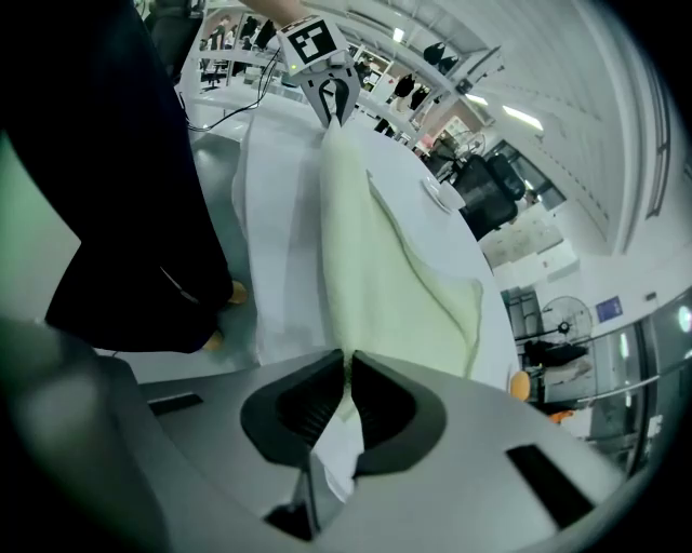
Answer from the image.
From where this photo was taken, how far away is the surface at (463,258)?
(A) 37.3 centimeters
(B) 10.0 centimeters
(C) 19.3 centimeters
(D) 72.1 centimeters
=> A
From where this photo was taken, how far away is the towel at (373,259)?
(A) 21.1 centimeters
(B) 12.9 centimeters
=> A
From where this photo was taken, how far away is the surface at (320,339)?
(A) 32.1 centimeters
(B) 21.8 centimeters
(C) 14.7 centimeters
(D) 47.5 centimeters
=> C
From where this photo was taken, how far away is the surface at (479,226)?
(A) 420.2 centimeters
(B) 94.2 centimeters
(C) 887.6 centimeters
(D) 198.9 centimeters
=> B
